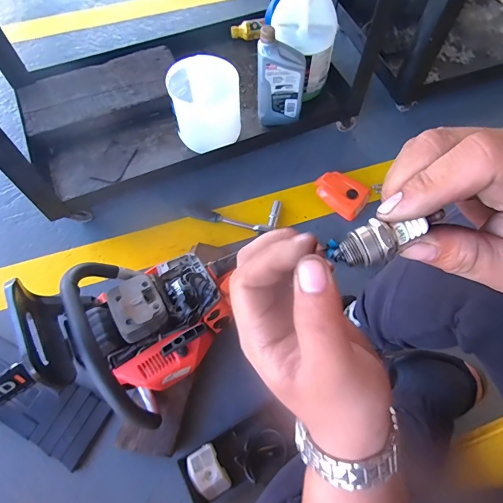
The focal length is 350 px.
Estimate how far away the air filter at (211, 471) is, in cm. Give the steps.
Endpoints: (195, 450), (219, 495)
True span ≈ 9.2 cm
Span in pixels = √((219 − 195)² + (495 − 450)²) = 51 px
Distance from the camera = focal length × true span / span in pixels = 350 × 9.2 / 51 = 63.1 cm
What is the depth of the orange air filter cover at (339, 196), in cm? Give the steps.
Endpoints: (319, 177), (363, 209)
True span ≈ 13.6 cm
Span in pixels = √((363 − 319)² + (209 − 177)²) = 54 px
Distance from the camera = focal length × true span / span in pixels = 350 × 13.6 / 54 = 88.1 cm
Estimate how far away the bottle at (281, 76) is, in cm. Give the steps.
Endpoints: (269, 25), (269, 126)
True span ≈ 23.7 cm
Span in pixels = 126 − 25 = 101 px
Distance from the camera = focal length × true span / span in pixels = 350 × 23.7 / 101 = 82.1 cm
